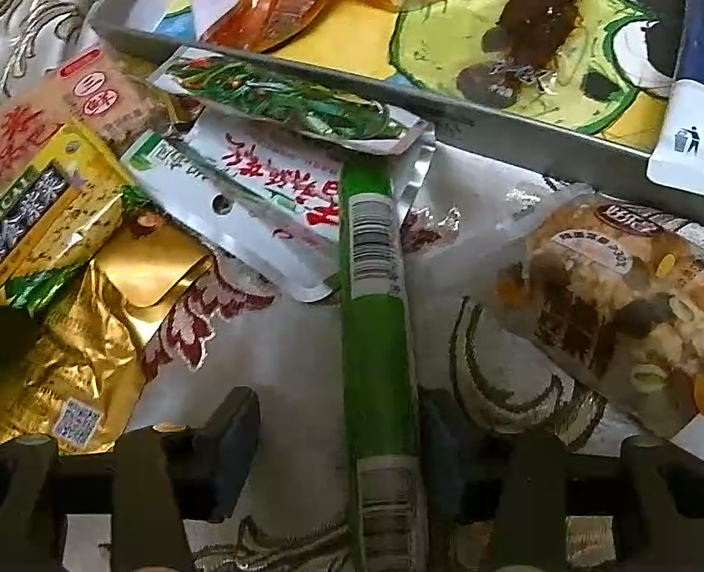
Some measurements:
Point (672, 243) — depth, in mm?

145 mm

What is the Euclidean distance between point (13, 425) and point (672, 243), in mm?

207 mm

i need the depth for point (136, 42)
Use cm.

25.0 cm

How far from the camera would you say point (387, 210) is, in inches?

7.3 in

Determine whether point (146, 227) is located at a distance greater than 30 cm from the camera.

no

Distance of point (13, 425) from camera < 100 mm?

no

